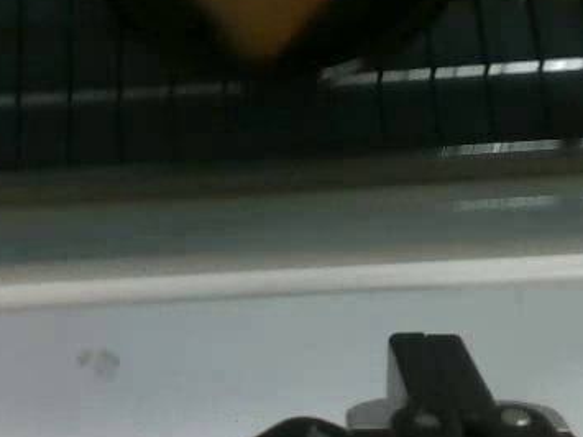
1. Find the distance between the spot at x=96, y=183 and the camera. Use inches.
17.4 inches
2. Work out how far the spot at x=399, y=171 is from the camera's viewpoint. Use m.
0.440 metres
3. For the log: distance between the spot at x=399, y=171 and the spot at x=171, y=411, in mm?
144 millimetres
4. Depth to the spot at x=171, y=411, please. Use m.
0.427 metres
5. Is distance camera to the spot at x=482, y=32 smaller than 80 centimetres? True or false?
True
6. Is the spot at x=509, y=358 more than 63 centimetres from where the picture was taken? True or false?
False
